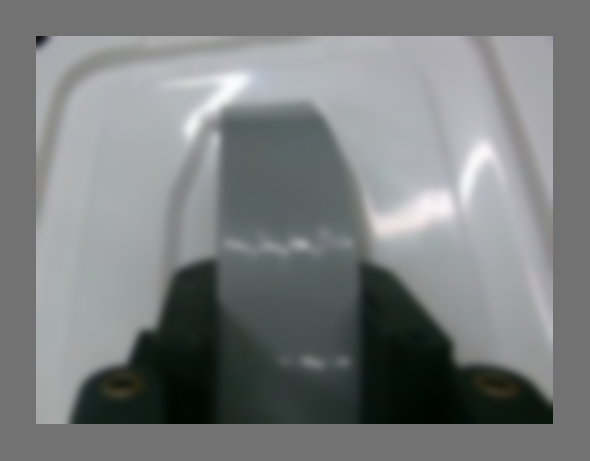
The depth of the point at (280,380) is 81 millimeters.
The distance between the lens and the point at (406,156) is 149 millimeters.
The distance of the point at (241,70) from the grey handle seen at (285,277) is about 107 millimeters.
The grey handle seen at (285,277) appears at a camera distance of 87 millimeters.
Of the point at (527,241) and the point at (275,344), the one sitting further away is the point at (527,241).
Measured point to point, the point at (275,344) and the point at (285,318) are 5 millimeters apart.
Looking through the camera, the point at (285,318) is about 84 millimeters away.
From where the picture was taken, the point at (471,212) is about 134 millimeters away.
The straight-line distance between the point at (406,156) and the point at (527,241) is 41 millimeters.
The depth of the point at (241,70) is 174 millimeters.
